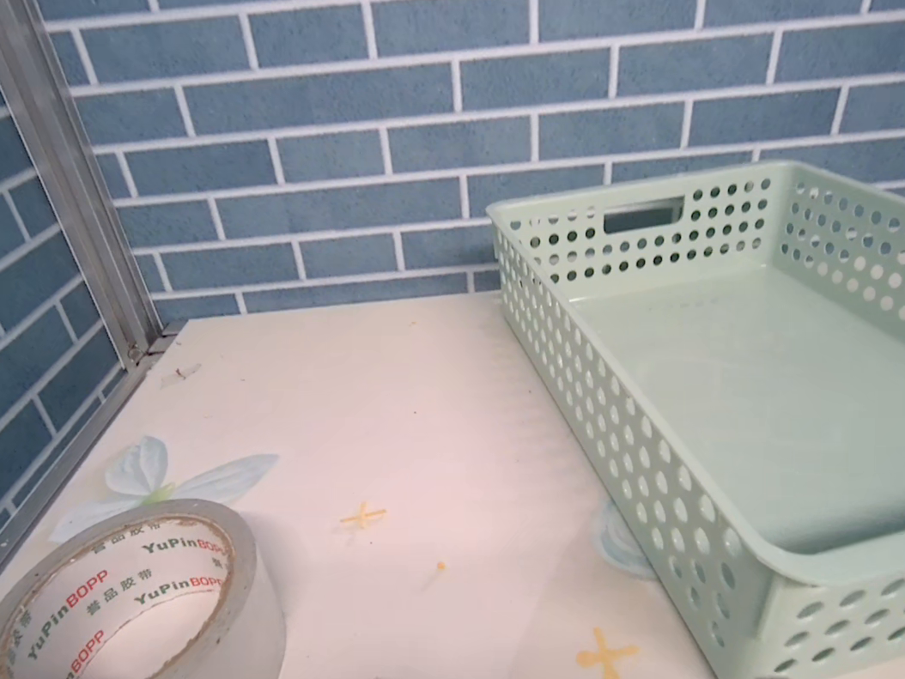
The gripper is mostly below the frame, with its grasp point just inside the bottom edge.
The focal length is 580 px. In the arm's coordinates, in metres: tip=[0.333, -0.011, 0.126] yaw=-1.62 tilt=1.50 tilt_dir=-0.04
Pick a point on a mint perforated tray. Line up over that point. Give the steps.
Mint perforated tray: at (648, 439)
Spot straight below the gripper: below the image
Offset right in the image ≈ 0.061 m
Offset up in the image ≈ 0.116 m
Image right, in the arm's axes = (cos(yaw), sin(yaw)) = (cos(-1.62), sin(-1.62)) = (-0.049, -0.999)
Image up, in the arm's axes = (-sin(yaw), cos(yaw)) = (0.999, -0.049)
Move = offset right · image right + offset up · image up = 0.061 · (-0.049, -0.999) + 0.116 · (0.999, -0.049) = (0.113, -0.067) m
Goal = tip + move = (0.333, -0.011) + (0.113, -0.067) = (0.446, -0.078) m
Length of the move = √(0.113² + (-0.067)²) = 0.131 m
Already lined up (within 0.02 m)? 0.131 ≥ 0.02, so no
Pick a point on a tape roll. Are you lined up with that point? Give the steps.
Tape roll: at (114, 617)
Spot straight below the gripper: below the image
Offset right in the image ≈ -0.168 m
Offset up in the image ≈ 0.107 m
Image right, in the arm's axes = (cos(yaw), sin(yaw)) = (cos(-1.62), sin(-1.62)) = (-0.049, -0.999)
Image up, in the arm's axes = (-sin(yaw), cos(yaw)) = (0.999, -0.049)
Move = offset right · image right + offset up · image up = -0.168 · (-0.049, -0.999) + 0.107 · (0.999, -0.049) = (0.115, 0.163) m
Goal = tip + move = (0.333, -0.011) + (0.115, 0.163) = (0.448, 0.152) m
Length of the move = √(0.115² + 0.163²) = 0.199 m
Lined up (within 0.02 m)? 0.199 ≥ 0.02, so no
